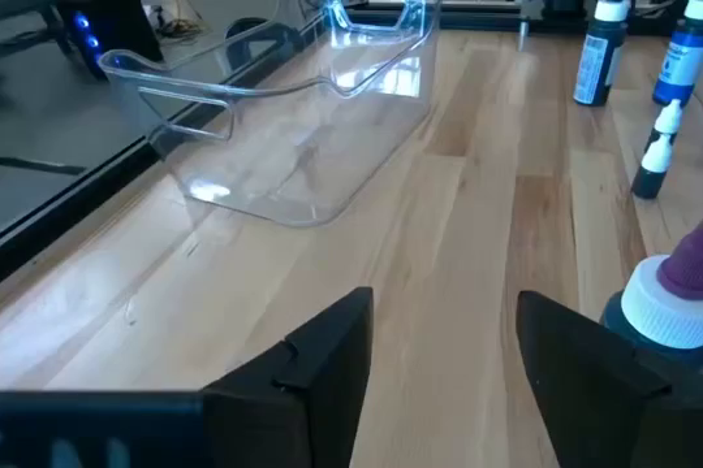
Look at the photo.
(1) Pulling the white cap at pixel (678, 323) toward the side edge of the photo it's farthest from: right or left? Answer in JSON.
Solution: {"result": "left"}
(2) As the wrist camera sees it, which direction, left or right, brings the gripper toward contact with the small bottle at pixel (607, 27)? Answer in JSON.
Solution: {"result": "right"}
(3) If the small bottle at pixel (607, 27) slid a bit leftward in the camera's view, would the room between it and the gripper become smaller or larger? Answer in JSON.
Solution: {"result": "smaller"}
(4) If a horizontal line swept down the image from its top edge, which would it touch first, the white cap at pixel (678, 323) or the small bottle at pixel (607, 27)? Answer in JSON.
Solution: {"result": "the small bottle"}
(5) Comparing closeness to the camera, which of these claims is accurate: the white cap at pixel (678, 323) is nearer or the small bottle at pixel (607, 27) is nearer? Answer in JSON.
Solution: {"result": "the white cap is nearer"}
